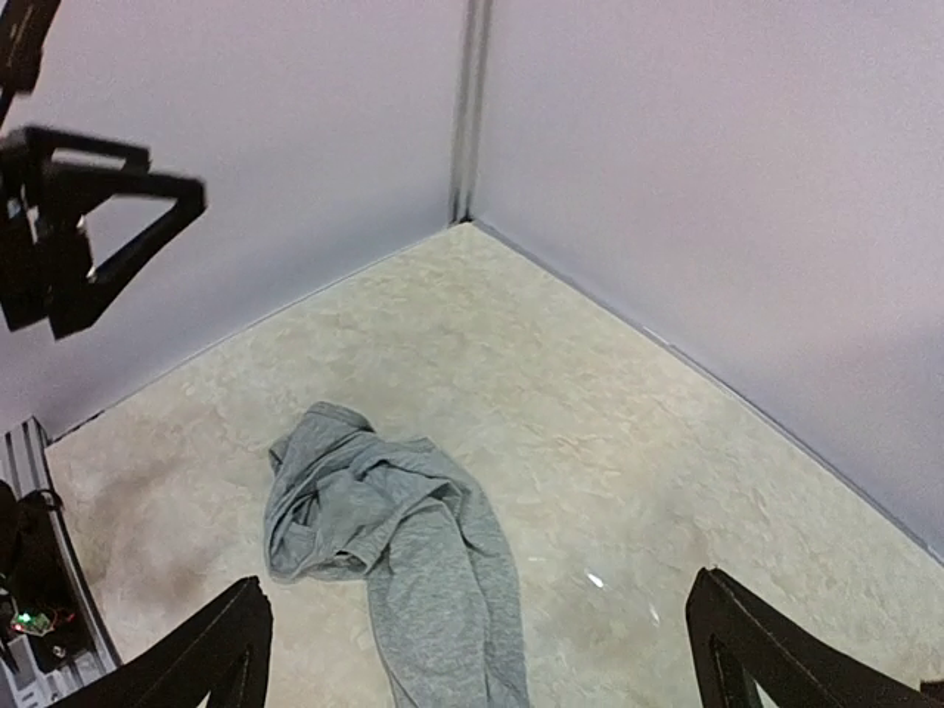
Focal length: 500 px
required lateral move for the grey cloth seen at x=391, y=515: Left
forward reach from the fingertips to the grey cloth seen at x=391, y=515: 24.0 cm
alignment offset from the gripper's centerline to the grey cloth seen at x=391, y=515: Left: 6.8 cm, then down: 19.9 cm
